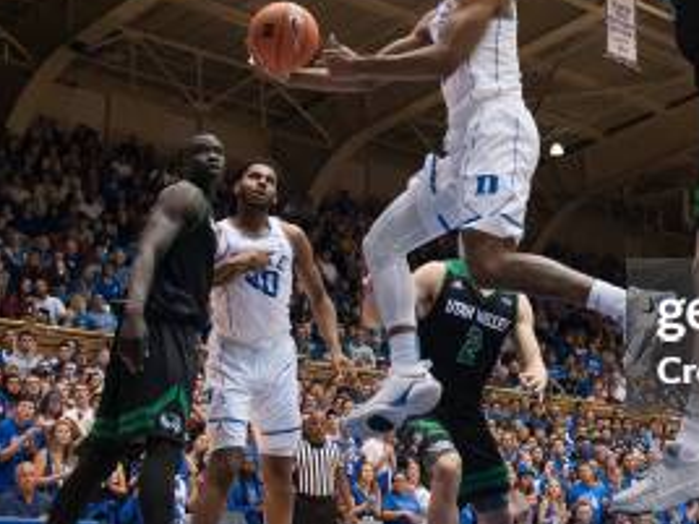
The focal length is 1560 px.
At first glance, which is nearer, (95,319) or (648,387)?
(95,319)

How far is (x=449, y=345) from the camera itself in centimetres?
693

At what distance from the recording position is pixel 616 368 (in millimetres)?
25671

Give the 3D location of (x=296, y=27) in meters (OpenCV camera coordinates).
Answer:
(-0.19, -0.84, 5.57)

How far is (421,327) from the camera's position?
695 cm

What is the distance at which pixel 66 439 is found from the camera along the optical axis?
40.3 ft

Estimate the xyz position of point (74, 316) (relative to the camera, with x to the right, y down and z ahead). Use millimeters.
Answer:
(-3156, 619, 18385)

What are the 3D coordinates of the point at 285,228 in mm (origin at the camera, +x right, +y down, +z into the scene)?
(-297, -161, 7366)

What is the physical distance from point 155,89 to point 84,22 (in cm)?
431

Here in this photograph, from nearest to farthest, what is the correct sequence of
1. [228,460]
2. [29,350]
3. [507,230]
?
1. [507,230]
2. [228,460]
3. [29,350]

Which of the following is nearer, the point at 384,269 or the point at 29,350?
the point at 384,269

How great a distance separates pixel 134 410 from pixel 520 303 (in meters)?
1.98

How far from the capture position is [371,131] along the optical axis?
2729 cm

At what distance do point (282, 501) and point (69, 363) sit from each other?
8011 mm

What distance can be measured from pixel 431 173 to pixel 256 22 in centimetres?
83

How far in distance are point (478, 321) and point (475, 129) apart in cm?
166

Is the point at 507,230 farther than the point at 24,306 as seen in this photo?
No

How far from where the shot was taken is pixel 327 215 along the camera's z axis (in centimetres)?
2659

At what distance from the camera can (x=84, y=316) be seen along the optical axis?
60.5ft

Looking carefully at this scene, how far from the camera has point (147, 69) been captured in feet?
88.0

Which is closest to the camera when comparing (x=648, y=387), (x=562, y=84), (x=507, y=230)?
(x=507, y=230)

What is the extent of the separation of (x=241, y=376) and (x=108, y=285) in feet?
42.9

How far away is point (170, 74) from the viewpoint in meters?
26.3
